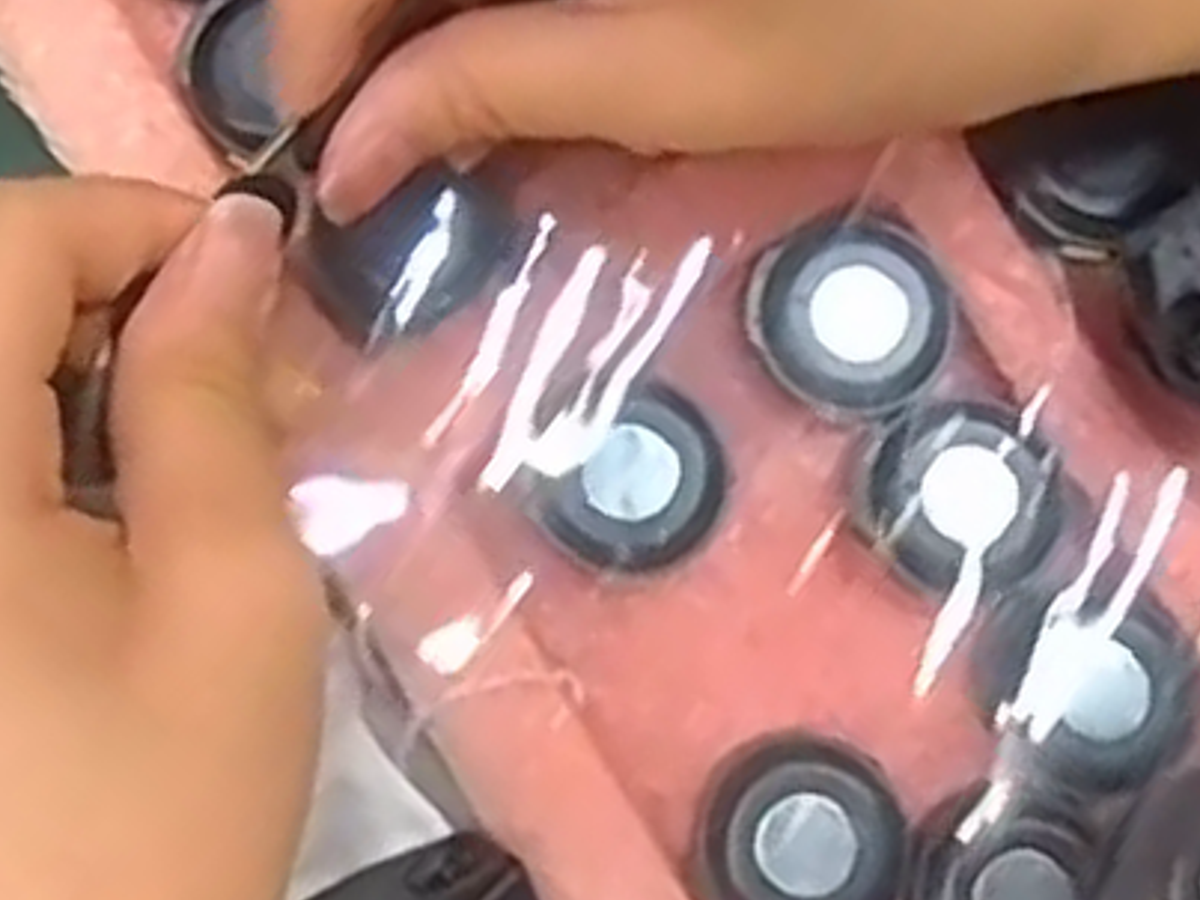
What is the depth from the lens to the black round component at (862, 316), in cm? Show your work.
Edge pixels: (742, 317), (955, 317)
Real span parallel to the image plane: about 3.2 cm
Span in pixels = 955 - 742 = 213 px
Focal length: about 1910 px
Distance = focal length * real span / span in pixels = 1910 * 3.2 / 213 = 28.7 cm
